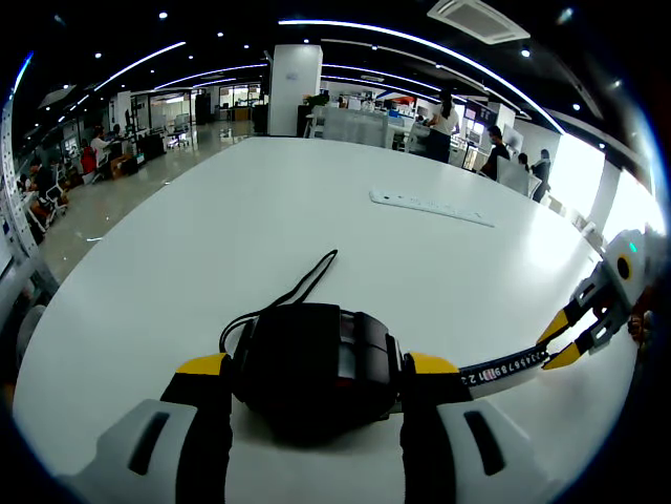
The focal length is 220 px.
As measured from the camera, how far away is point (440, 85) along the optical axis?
4400mm

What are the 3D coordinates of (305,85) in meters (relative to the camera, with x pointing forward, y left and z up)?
(4.079, 0.458, 3.962)

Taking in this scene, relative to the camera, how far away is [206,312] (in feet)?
0.560

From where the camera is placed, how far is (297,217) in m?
0.306

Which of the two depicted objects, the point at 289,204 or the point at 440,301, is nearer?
the point at 440,301

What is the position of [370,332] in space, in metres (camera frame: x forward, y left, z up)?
(0.087, -0.019, -0.032)

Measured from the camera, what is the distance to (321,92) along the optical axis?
200.66 inches

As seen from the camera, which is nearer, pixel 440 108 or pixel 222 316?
pixel 222 316

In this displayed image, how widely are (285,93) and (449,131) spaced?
391.0cm

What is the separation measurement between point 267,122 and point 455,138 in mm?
4201

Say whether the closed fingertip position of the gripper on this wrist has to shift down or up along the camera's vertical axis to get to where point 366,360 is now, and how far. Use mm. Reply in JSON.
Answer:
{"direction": "up", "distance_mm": 18}

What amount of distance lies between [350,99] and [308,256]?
18.766 ft

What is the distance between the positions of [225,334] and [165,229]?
0.694 ft

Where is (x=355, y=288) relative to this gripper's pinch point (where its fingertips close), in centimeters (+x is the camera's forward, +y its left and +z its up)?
(9.8, -2.7, 2.6)

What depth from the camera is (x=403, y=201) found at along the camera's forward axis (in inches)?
15.61

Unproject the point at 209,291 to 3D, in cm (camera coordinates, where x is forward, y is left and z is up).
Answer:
(18.9, 11.0, -3.5)

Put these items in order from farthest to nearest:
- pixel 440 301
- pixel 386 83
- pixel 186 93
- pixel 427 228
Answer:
pixel 386 83
pixel 186 93
pixel 427 228
pixel 440 301

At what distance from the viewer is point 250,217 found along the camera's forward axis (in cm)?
29.7

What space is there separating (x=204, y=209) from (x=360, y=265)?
0.251 m

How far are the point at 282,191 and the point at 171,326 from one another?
28.7 centimetres

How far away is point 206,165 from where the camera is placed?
491 mm

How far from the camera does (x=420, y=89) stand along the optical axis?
4708 mm

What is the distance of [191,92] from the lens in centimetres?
410.0

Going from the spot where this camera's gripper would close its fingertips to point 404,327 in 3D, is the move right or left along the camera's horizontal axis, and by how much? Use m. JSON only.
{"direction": "right", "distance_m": 0.067}

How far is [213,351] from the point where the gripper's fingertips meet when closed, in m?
0.096

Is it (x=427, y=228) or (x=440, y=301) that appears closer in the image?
(x=440, y=301)

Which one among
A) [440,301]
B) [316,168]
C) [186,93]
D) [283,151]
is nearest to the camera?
[440,301]
